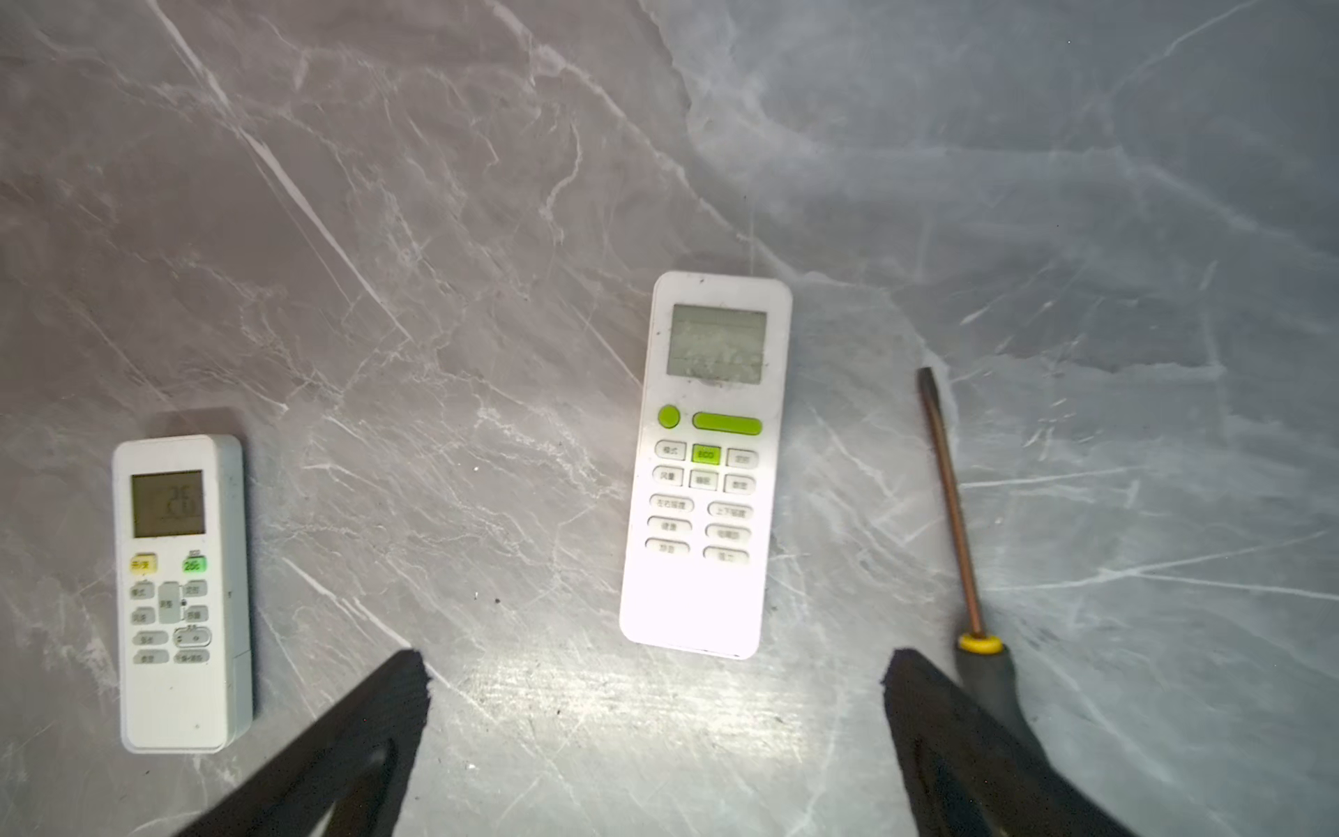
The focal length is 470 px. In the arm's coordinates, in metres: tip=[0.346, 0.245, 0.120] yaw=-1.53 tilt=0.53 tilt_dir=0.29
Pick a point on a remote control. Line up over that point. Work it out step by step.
Remote control: at (704, 478)
Where the gripper would land: (684, 551)
Gap right in the image ≈ 0.008 m
Gap up in the image ≈ 0.028 m
Image right, in the arm's axes = (cos(yaw), sin(yaw)) = (cos(-1.53), sin(-1.53)) = (0.041, -0.999)
Image up, in the arm's axes = (-sin(yaw), cos(yaw)) = (0.999, 0.041)
Move = gap right × image right + gap up × image up = 0.008 × (0.041, -0.999) + 0.028 × (0.999, 0.041) = (0.028, -0.007) m
Target = tip + move = (0.346, 0.245) + (0.028, -0.007) = (0.374, 0.238) m
Distance to move = √(0.028² + (-0.007)²) = 0.029 m
Already lined up (within 0.02 m)? 0.029 ≥ 0.02, so no
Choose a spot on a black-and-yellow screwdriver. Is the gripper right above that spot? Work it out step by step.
Black-and-yellow screwdriver: at (983, 658)
Where the gripper would land: (684, 551)
Gap right in the image ≈ 0.109 m
Gap up in the image ≈ -0.032 m
Image right, in the arm's axes = (cos(yaw), sin(yaw)) = (cos(-1.53), sin(-1.53)) = (0.041, -0.999)
Image up, in the arm's axes = (-sin(yaw), cos(yaw)) = (0.999, 0.041)
Move = gap right × image right + gap up × image up = 0.109 × (0.041, -0.999) + (-0.032) × (0.999, 0.041) = (-0.027, -0.110) m
Target = tip + move = (0.346, 0.245) + (-0.027, -0.110) = (0.319, 0.135) m
Distance to move = √((-0.027)² + (-0.110)²) = 0.113 m
Lined up (within 0.02 m)? 0.113 ≥ 0.02, so no
